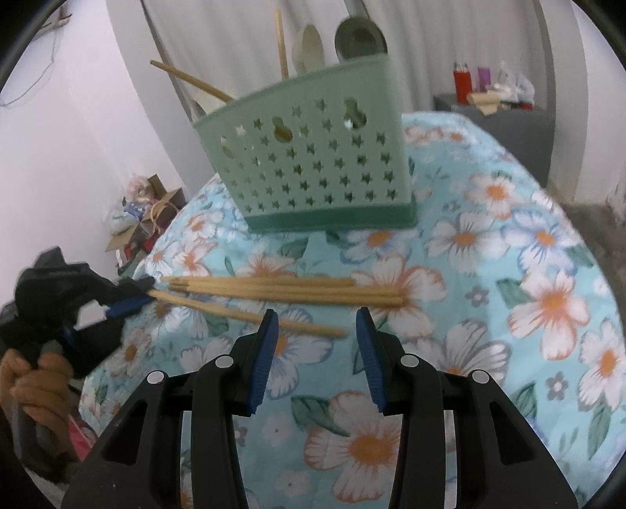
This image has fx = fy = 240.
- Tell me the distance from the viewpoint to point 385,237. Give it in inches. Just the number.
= 7.3
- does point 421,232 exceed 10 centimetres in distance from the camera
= Yes.
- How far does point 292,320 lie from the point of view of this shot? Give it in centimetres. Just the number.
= 15.7
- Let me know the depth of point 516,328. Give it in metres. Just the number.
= 0.101
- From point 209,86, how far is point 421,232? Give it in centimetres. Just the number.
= 20.4
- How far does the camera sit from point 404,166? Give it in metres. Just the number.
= 0.158
